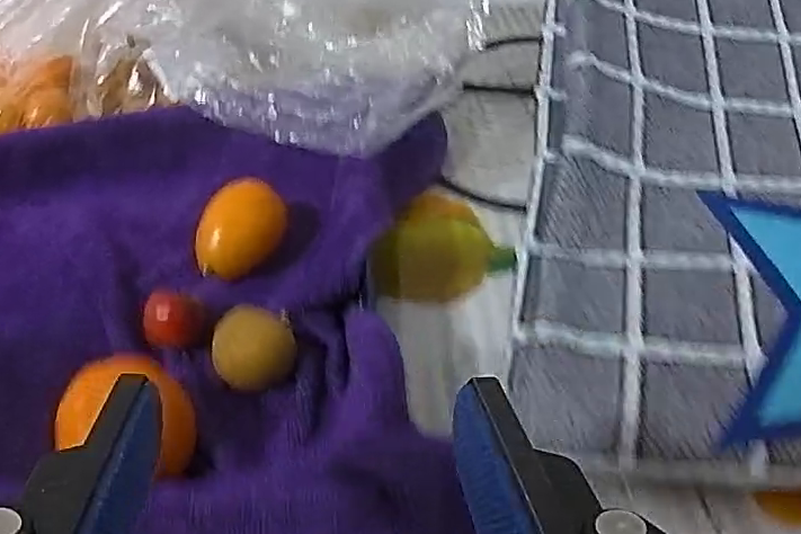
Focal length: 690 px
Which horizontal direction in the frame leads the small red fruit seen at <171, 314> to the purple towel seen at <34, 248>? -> Left.
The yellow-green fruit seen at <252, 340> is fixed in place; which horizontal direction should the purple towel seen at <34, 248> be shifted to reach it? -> Right.
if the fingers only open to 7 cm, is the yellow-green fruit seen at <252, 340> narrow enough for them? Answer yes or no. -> Yes.
